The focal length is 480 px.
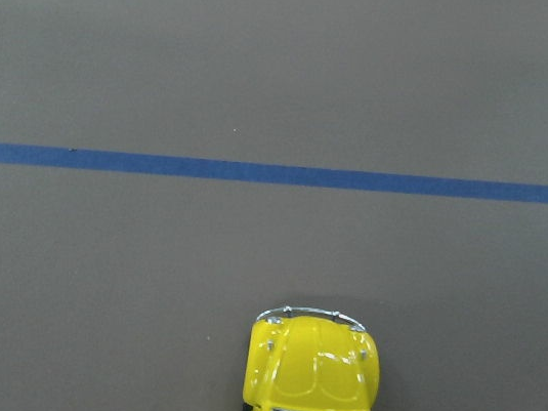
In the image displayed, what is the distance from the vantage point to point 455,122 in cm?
25.3

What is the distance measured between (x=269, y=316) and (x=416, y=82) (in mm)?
153

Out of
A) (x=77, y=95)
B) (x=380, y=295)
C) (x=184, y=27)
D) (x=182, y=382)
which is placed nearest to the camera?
(x=182, y=382)

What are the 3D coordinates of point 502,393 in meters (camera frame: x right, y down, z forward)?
(0.095, 0.078, 0.196)

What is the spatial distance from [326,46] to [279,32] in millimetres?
27

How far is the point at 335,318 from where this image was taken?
0.649 feet

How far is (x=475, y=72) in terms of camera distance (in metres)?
0.271

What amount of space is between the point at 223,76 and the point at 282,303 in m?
0.120

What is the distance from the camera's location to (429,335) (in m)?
0.202

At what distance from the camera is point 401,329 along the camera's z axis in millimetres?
201

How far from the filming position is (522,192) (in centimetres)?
24.0

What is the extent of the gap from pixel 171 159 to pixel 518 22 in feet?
0.760

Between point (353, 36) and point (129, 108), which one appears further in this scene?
point (353, 36)

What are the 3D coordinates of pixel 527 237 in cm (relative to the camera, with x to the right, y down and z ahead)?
(12.2, 1.5, 22.9)

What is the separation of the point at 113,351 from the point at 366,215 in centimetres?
12.3

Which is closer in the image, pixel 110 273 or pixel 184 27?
pixel 110 273

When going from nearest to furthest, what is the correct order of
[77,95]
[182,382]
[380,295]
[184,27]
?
[182,382], [380,295], [77,95], [184,27]

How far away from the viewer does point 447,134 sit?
249mm

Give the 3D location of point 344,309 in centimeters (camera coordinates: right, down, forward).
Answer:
(3.0, 4.4, 20.1)

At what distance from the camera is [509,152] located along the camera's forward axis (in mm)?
250

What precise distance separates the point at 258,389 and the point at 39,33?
20.4cm

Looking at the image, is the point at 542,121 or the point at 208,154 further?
the point at 542,121

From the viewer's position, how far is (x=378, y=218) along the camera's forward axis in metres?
0.222
